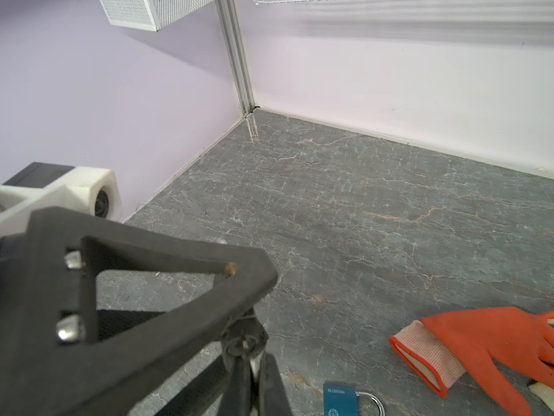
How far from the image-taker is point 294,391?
32.4 centimetres

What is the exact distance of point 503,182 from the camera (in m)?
0.481

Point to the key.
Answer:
[253, 367]

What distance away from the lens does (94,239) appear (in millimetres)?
82

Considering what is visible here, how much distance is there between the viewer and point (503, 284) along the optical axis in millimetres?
375

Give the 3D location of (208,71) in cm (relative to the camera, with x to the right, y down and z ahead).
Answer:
(-17.2, -31.7, 67.6)

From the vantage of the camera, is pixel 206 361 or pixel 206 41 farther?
pixel 206 41

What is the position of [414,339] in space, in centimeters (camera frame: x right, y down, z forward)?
(15.5, 14.1, 32.9)

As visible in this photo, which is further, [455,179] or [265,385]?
[455,179]

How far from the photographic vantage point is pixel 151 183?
61.5 cm

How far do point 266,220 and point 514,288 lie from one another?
347 mm

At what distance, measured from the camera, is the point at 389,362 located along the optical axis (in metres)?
0.333

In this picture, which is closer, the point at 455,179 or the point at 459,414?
the point at 459,414

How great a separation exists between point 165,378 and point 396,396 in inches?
12.86

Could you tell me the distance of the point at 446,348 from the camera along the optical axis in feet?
1.051

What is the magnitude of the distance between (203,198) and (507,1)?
55.2 centimetres

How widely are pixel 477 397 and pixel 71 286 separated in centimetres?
38.7

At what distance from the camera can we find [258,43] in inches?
26.80
